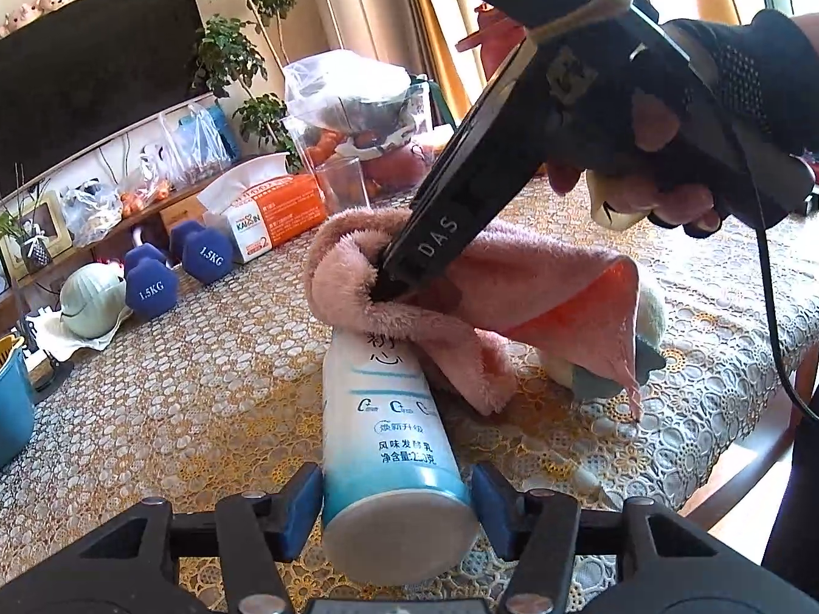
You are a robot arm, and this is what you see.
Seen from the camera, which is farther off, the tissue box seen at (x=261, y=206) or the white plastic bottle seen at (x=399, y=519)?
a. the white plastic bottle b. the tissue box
b
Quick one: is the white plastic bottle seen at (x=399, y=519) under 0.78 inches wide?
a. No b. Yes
a
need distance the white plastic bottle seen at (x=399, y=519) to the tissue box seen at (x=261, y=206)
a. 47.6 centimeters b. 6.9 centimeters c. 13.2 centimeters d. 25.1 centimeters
a
